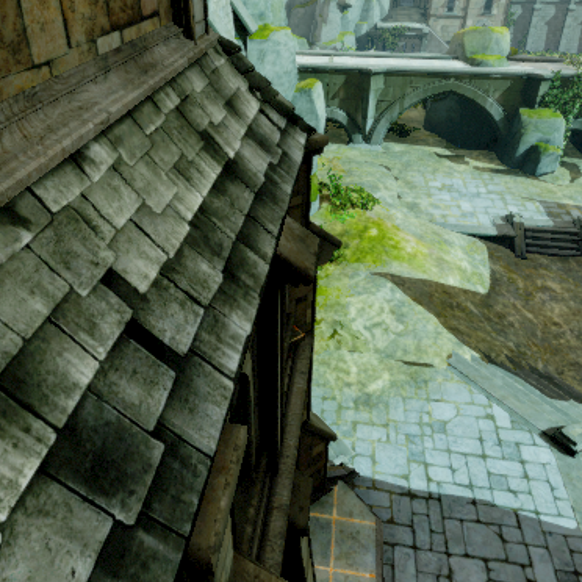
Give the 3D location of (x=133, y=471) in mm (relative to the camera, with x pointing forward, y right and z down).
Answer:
(2410, -739, 830)

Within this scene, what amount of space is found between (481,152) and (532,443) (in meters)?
21.5

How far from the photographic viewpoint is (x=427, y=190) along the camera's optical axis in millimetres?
26564

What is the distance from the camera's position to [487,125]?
30.5m

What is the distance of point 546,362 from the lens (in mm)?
18077

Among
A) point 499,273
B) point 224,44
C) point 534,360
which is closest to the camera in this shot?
point 224,44

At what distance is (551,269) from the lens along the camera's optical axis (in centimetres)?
2233

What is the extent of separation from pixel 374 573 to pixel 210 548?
33.6 ft

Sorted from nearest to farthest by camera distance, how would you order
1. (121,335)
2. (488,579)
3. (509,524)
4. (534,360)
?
(121,335) → (488,579) → (509,524) → (534,360)

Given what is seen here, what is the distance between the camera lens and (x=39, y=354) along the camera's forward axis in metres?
2.29

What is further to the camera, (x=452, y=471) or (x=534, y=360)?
(x=534, y=360)

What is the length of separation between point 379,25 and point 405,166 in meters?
32.7

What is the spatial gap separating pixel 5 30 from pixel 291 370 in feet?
21.0

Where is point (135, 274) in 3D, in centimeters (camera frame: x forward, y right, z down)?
(300, -95, -11)

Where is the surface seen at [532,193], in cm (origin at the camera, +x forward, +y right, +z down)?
(2644, 1267, -526)

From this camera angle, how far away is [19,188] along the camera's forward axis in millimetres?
2521

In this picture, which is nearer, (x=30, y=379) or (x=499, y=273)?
(x=30, y=379)

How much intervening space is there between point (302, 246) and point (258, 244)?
707 mm

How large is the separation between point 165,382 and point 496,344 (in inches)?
680

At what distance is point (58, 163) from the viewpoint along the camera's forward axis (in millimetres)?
2802

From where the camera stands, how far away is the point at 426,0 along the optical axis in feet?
185

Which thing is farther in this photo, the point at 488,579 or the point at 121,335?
the point at 488,579

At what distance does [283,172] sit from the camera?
5462mm
